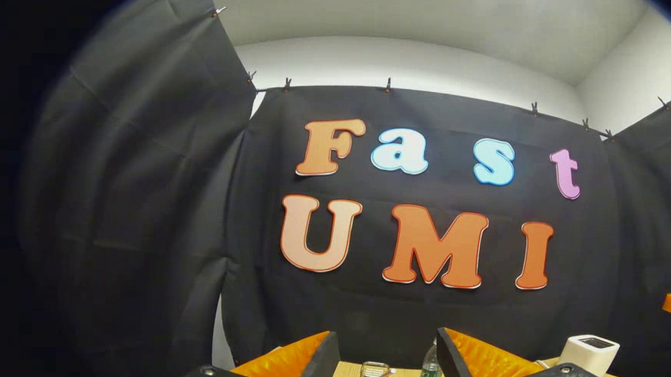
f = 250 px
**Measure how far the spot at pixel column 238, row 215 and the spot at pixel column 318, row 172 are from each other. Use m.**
~0.409 metres

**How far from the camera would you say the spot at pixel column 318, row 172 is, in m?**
The depth is 1.019 metres.

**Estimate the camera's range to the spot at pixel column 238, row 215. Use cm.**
Depth: 100.8 centimetres.

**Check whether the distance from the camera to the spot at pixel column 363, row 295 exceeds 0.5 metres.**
Yes.

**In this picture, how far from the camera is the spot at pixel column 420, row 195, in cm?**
Looks like 88.0 centimetres.

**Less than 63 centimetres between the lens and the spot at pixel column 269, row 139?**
No.

